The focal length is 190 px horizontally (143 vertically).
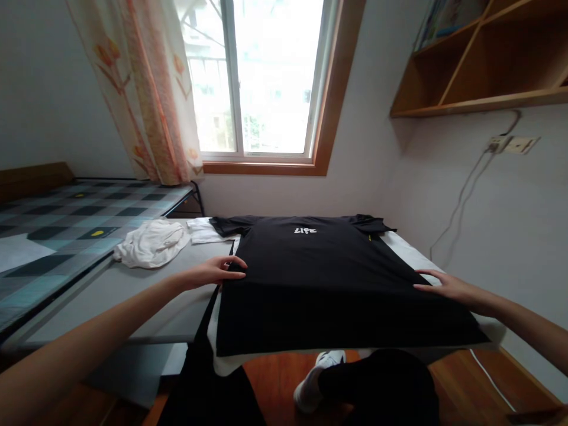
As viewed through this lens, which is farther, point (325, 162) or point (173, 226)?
point (325, 162)

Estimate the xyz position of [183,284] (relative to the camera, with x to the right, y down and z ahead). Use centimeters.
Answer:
(-17.2, 16.1, 31.5)

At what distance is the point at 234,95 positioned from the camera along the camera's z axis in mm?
1100

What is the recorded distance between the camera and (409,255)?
53.0 cm

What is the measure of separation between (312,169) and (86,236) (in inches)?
50.50

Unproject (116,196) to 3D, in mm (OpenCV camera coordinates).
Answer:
(-960, -127, 1043)

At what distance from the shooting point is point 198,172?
1.30m

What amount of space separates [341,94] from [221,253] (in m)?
1.26

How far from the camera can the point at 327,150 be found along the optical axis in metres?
1.25

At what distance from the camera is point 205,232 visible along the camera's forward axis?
1.965ft

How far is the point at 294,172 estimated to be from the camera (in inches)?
52.87

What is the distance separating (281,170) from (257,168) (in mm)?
173

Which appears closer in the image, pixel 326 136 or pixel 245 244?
pixel 245 244

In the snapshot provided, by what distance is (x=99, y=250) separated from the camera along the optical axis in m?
0.62

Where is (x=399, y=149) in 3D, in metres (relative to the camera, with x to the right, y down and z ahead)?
(0.774, -0.565, 1.279)

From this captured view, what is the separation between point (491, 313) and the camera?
31.0 cm

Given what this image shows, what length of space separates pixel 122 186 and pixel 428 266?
5.328ft

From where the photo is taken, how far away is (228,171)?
1307 mm

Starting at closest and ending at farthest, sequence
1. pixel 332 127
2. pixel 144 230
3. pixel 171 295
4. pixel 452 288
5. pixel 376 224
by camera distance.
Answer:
pixel 171 295
pixel 452 288
pixel 144 230
pixel 376 224
pixel 332 127

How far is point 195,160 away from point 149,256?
102.9 centimetres

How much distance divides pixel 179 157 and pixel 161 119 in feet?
0.84

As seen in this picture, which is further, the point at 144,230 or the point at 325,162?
the point at 325,162

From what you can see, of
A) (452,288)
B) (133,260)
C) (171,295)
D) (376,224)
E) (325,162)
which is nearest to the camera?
(171,295)
